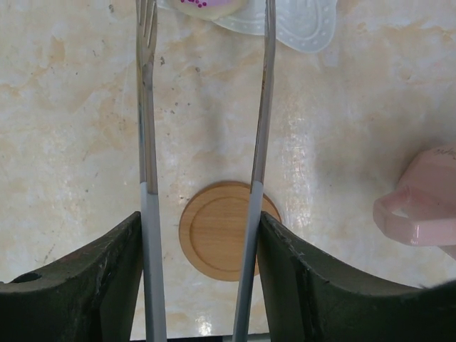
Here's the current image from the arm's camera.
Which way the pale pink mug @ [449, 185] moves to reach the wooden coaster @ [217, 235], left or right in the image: left.
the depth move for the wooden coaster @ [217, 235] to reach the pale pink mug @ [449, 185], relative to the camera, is closer
